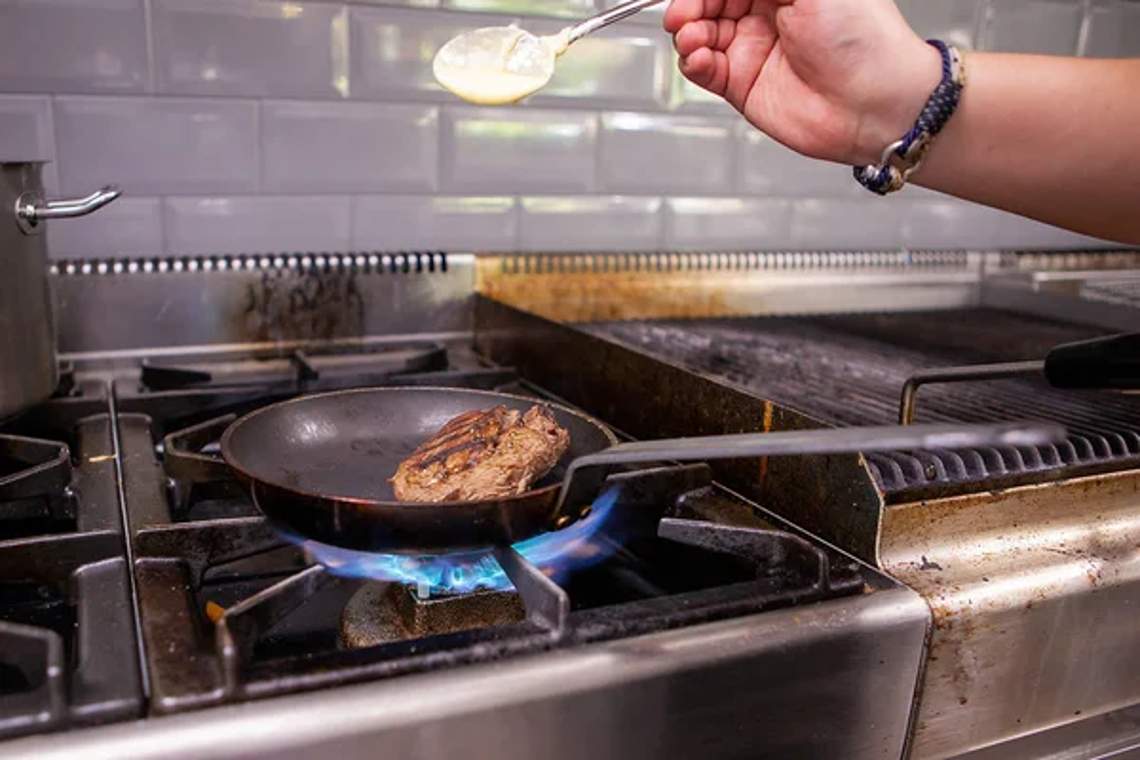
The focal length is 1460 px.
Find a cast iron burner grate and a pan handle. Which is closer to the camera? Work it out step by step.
Cast iron burner grate: pixel (301, 608), depth ≈ 77.8 cm
Pan handle: pixel (795, 445), depth ≈ 67.3 cm
Depths: 67.3 < 77.8
Closer to the camera: pan handle
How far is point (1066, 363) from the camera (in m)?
0.772
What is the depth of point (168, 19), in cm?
111.8
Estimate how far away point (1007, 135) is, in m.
0.824
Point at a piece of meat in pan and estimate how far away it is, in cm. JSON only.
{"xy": [483, 456], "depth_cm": 77.3}
